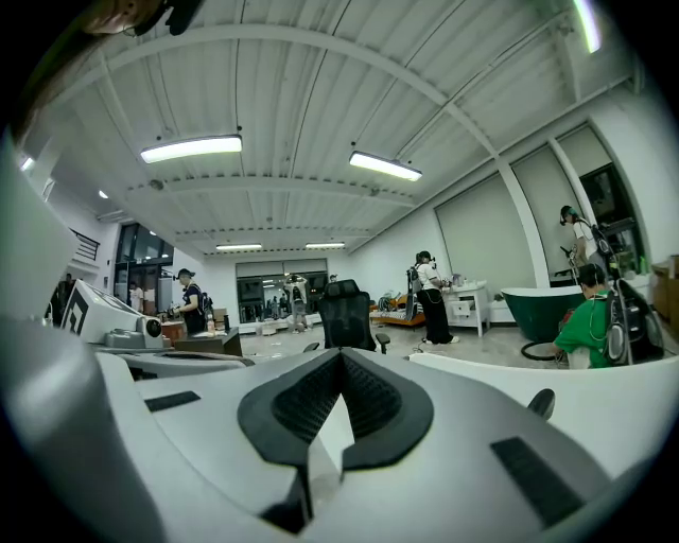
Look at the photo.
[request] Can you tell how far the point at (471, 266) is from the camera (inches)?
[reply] around 101.9 in
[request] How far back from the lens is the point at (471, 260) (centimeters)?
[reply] around 257.5 cm
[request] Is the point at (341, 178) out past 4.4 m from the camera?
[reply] no
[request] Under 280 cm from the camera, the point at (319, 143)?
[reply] yes
